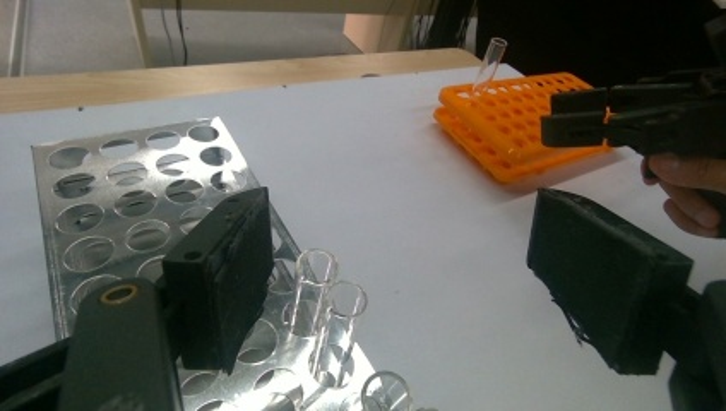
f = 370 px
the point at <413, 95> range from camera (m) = 0.476
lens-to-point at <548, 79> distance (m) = 0.479
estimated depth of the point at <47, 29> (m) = 1.672
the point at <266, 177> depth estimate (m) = 0.319
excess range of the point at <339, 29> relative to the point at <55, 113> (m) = 1.993
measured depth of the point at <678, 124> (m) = 0.211
